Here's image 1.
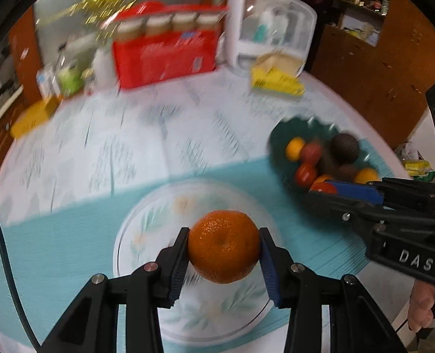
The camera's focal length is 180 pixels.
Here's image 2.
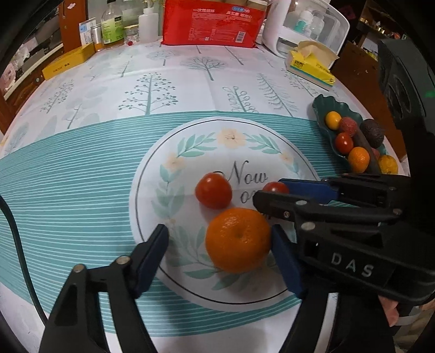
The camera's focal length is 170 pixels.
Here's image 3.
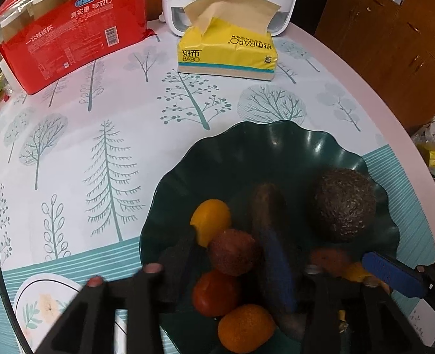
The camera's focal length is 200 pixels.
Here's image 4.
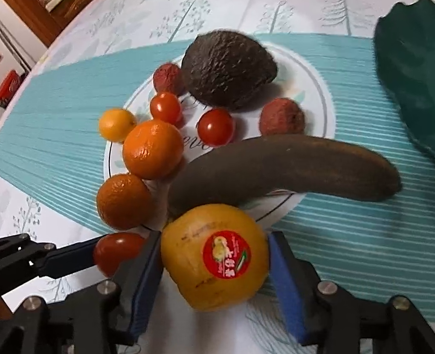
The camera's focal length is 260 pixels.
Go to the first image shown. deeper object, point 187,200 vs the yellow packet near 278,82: the yellow packet near 278,82
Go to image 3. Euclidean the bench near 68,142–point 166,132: 0.132 m
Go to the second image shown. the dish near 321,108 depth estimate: 0.231 m
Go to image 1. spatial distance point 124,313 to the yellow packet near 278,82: 0.513 m
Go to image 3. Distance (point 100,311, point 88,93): 0.295 m
